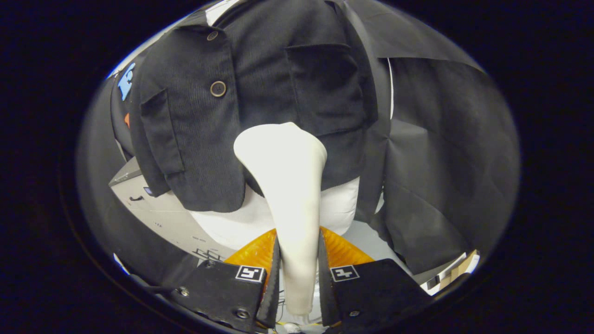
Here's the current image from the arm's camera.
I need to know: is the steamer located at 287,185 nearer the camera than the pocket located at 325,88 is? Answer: yes
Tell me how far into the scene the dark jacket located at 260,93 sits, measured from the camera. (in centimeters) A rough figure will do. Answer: 15 centimeters
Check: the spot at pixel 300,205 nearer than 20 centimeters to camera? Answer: yes
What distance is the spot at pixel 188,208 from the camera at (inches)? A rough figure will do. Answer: 8 inches
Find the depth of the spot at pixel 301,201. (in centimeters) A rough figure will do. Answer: 12 centimeters
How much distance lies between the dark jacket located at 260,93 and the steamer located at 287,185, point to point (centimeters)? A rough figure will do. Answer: 13 centimeters
